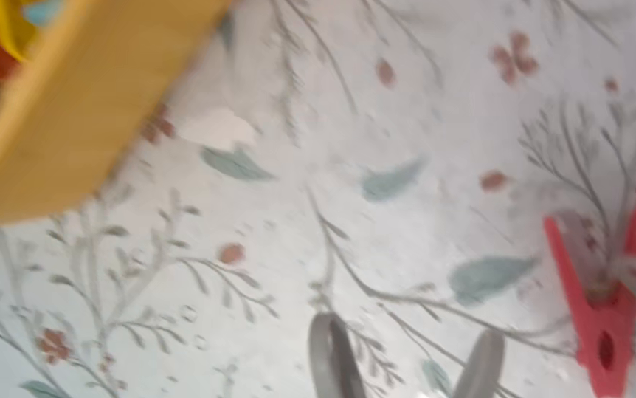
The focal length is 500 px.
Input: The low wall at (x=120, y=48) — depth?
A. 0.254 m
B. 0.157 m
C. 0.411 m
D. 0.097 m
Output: B. 0.157 m
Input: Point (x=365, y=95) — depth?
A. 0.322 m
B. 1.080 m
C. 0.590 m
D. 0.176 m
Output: D. 0.176 m
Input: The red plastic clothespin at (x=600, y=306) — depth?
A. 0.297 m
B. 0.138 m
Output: B. 0.138 m
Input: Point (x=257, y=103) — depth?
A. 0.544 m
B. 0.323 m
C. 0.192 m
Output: C. 0.192 m
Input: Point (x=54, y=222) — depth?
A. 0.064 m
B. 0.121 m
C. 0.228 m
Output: C. 0.228 m
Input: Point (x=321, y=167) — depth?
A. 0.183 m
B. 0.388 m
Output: A. 0.183 m
